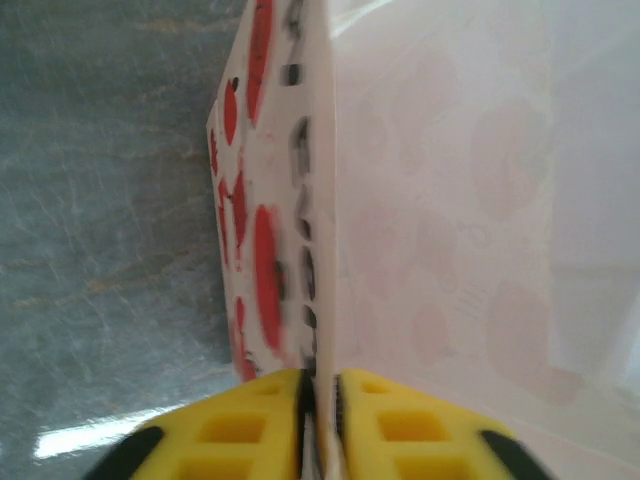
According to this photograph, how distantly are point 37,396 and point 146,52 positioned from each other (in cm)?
26.3

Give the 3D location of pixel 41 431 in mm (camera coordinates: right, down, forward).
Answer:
(-187, 131, 267)

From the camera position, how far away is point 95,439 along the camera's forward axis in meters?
0.282

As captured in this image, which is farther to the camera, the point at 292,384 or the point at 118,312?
the point at 118,312

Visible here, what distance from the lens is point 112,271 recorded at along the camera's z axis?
0.290 m

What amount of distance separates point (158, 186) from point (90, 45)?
0.111 m

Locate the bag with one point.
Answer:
(440, 251)

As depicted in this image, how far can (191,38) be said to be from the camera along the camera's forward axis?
0.321 meters

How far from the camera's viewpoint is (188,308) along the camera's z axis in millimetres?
316

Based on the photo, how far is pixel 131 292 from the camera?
29.6 centimetres

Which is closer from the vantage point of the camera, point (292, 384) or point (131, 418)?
point (292, 384)

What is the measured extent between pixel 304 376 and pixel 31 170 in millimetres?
274

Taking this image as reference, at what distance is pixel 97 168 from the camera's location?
0.287m

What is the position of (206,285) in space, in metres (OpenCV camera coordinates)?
(-0.089, 0.037, 0.324)

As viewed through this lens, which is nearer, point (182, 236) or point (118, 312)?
point (118, 312)

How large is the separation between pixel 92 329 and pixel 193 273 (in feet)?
0.267

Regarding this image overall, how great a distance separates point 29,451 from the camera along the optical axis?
0.865 ft

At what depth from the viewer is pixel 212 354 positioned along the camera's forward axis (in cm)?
32.5
